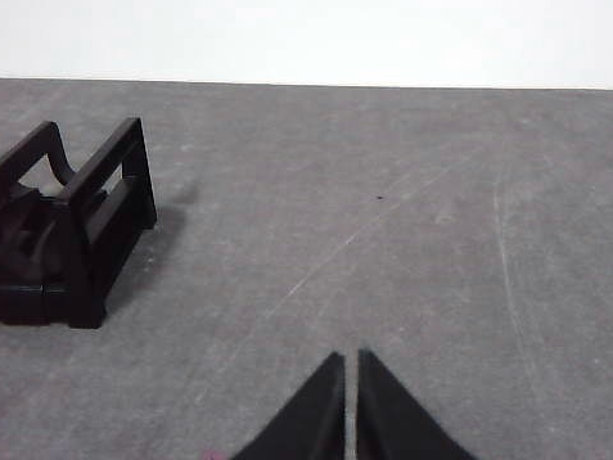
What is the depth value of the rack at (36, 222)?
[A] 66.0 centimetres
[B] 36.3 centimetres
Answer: B
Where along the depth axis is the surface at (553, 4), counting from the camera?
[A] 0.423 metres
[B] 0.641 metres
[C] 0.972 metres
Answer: B
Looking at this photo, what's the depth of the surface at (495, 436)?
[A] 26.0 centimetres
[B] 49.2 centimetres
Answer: A
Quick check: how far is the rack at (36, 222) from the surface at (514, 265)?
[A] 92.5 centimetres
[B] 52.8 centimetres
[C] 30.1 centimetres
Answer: C
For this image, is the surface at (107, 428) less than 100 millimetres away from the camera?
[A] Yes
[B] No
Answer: B
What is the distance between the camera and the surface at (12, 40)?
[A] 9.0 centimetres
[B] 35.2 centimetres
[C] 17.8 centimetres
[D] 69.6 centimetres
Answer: D
